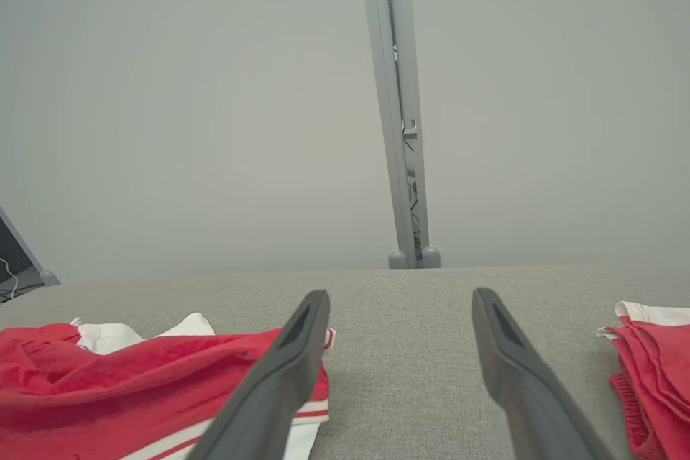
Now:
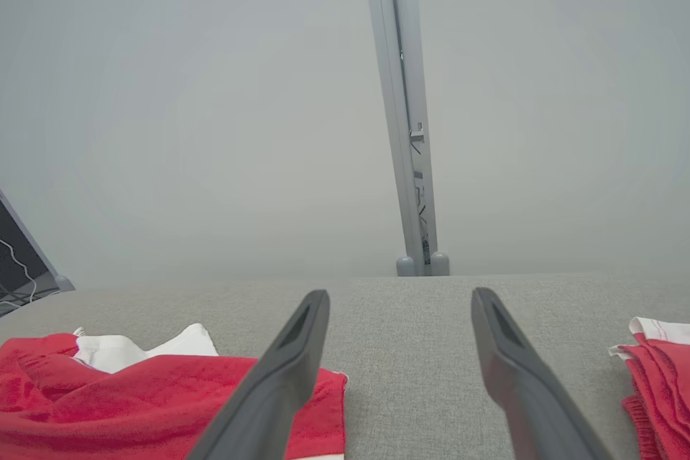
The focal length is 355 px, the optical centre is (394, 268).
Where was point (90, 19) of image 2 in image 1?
[83, 10]
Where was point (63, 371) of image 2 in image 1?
[68, 356]
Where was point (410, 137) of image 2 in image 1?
[403, 135]
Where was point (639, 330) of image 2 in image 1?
[624, 313]
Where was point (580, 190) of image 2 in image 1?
[567, 187]
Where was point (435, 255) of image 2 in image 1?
[426, 250]
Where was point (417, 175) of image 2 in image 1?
[410, 173]
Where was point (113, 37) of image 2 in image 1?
[106, 28]
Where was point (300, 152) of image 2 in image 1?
[294, 147]
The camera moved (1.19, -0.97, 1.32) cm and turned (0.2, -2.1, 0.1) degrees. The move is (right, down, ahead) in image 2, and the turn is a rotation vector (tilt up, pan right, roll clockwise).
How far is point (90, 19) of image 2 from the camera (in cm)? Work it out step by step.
In image 1: (83, 10)
Lens distortion: too large to triangulate
Depth ≈ 60.2 cm
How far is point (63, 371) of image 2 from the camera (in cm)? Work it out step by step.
In image 1: (68, 356)
Lens distortion: too large to triangulate
Depth ≈ 26.0 cm
